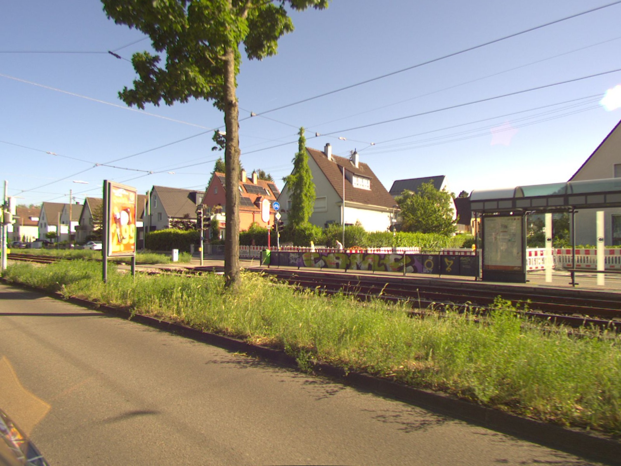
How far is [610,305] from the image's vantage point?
355 inches

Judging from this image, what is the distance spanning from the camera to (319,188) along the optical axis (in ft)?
129

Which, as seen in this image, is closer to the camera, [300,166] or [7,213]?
[7,213]

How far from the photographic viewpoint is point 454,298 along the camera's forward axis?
32.8 feet

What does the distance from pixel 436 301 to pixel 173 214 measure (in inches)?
2203

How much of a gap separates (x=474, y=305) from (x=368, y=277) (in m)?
6.88

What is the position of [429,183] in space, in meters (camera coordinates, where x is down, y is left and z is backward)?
(-7.27, -18.23, -59.01)

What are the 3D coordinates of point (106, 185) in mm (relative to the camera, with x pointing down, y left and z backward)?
(-1184, 5239, -9961)

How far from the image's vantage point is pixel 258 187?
5618cm

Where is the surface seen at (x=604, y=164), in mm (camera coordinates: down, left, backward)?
(-4136, -18268, -24022)

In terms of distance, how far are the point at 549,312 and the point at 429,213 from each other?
37.9 metres

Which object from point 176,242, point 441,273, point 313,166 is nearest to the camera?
point 441,273

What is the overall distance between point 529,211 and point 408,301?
5429 millimetres

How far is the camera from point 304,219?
3238cm

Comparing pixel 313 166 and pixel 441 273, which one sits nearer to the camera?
pixel 441 273

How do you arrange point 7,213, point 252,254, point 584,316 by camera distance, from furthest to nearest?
point 252,254, point 7,213, point 584,316

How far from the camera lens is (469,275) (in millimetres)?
13525

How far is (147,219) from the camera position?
52.5 meters

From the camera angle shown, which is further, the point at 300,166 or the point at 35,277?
the point at 300,166

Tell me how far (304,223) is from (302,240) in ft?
4.50

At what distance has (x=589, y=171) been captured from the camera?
80.2 ft

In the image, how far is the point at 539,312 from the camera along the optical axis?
8.56 metres

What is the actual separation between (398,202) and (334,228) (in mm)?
18675
